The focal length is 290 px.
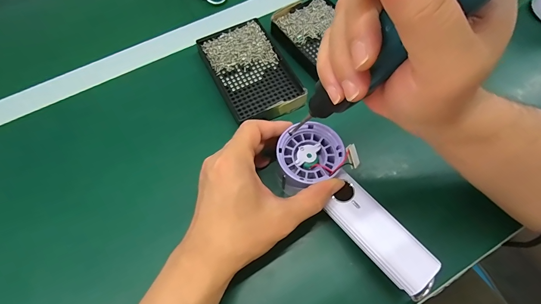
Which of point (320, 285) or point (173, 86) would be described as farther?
point (173, 86)

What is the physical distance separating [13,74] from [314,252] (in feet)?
3.10

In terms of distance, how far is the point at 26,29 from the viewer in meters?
0.80

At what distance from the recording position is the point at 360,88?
160 millimetres

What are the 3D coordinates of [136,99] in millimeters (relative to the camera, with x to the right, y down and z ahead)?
(-196, -77, 425)

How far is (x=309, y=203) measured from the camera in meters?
0.24

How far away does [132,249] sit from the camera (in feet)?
1.17

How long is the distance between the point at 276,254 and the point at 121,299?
0.559 feet

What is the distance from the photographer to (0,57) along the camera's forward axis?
2.475ft

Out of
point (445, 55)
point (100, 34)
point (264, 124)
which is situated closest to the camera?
point (445, 55)

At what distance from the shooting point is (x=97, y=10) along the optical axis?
0.92 metres

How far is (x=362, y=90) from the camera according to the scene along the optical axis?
16.0 centimetres

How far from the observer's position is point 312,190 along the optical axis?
24.5 centimetres

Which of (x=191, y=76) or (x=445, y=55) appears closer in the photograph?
(x=445, y=55)

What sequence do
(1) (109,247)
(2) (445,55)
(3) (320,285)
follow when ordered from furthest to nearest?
(1) (109,247)
(3) (320,285)
(2) (445,55)

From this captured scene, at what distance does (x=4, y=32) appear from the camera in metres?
0.75

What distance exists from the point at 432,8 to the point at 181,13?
3.770 ft

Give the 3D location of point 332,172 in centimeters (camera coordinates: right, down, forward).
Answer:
(5.6, 1.8, 26.3)

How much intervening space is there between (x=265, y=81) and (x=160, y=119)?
18.4 centimetres

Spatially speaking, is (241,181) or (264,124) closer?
(241,181)

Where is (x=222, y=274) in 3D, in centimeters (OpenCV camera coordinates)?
(-3.6, 9.2, 21.8)

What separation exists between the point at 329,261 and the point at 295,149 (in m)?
0.12

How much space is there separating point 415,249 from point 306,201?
104 millimetres
